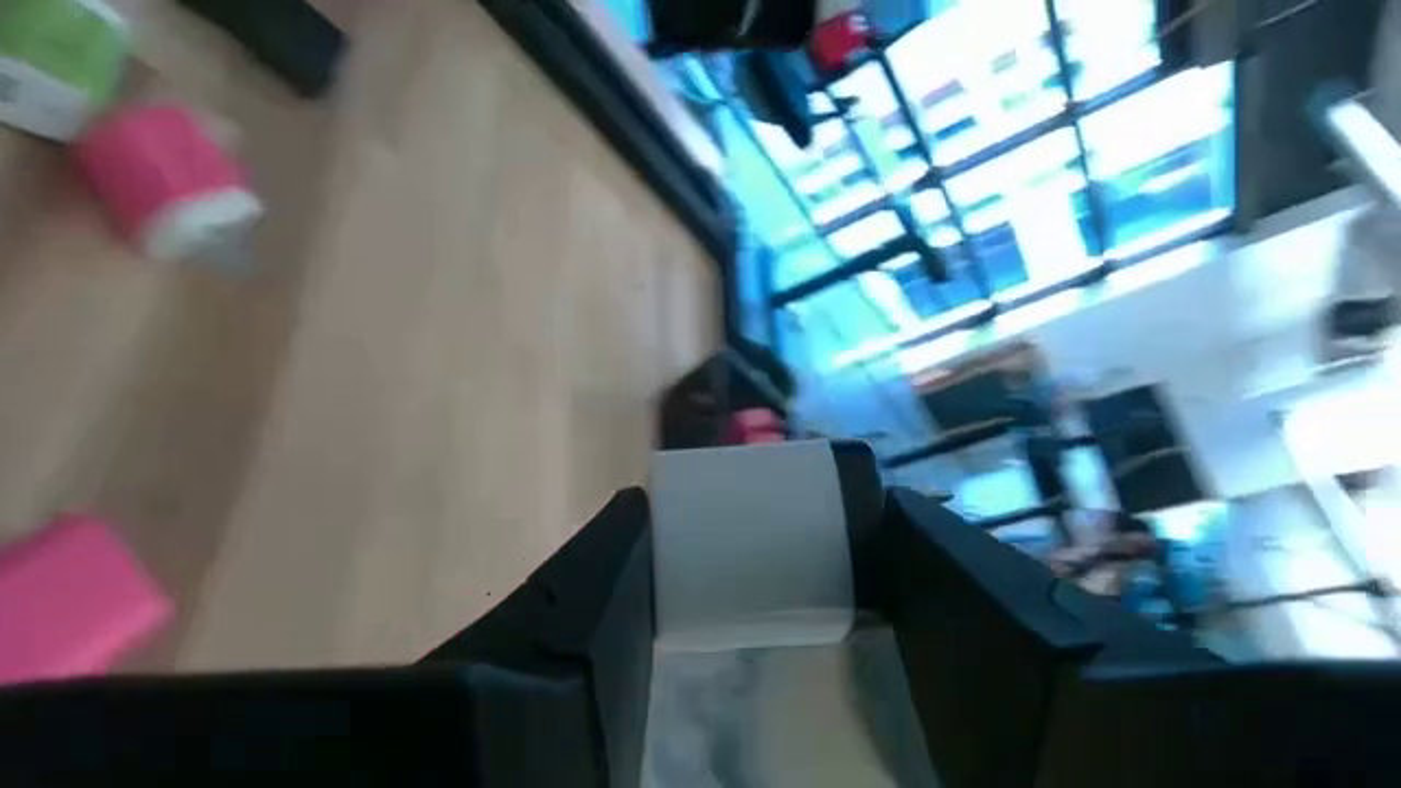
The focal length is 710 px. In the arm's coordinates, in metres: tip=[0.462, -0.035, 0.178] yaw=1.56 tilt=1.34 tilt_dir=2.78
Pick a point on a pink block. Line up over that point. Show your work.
Pink block: at (84, 605)
Where the gripper would land: (168, 744)
Gap right in the picture ≈ -0.041 m
Gap up in the picture ≈ 0.010 m
Picture right, in the arm's axes = (cos(yaw), sin(yaw)) = (cos(1.56), sin(1.56)) = (0.011, 1.000)
Picture up, in the arm's axes = (-sin(yaw), cos(yaw)) = (-1.000, 0.011)
Move = gap right * picture right + gap up * picture up = -0.041 * (0.011, 1.000) + 0.010 * (-1.000, 0.011) = (-0.010, -0.041) m
Target = tip + move = (0.462, -0.035) + (-0.010, -0.041) = (0.452, -0.076) m
Length of the move = sqrt((-0.010)^2 + (-0.041)^2) = 0.042 m
Lined up to begin with (within 0.02 m)? 0.042 >= 0.02, so no
